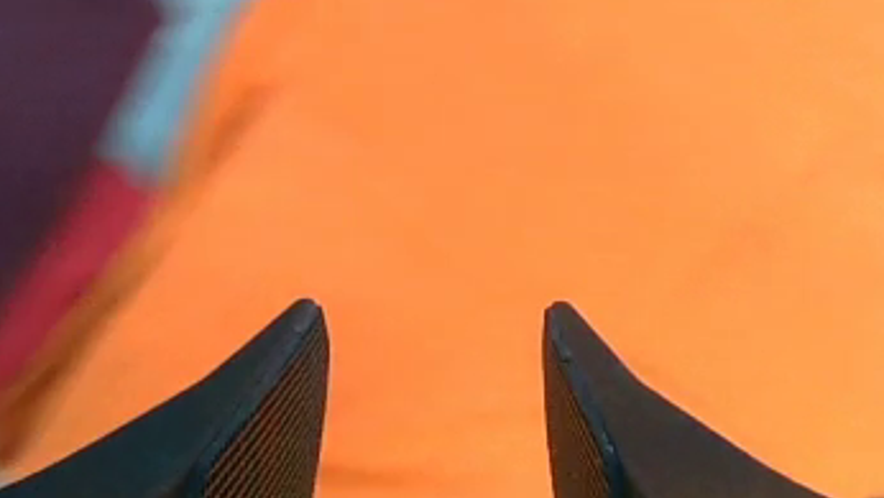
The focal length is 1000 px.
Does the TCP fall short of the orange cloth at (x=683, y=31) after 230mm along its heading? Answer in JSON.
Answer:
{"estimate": false}
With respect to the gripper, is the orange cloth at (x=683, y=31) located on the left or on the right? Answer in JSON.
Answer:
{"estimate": "right"}
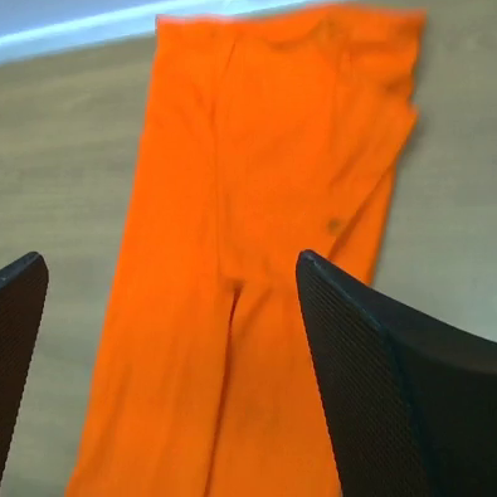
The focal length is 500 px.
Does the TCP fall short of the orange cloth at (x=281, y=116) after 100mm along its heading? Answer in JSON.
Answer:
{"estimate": true}
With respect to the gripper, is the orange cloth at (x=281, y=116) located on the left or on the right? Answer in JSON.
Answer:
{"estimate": "right"}
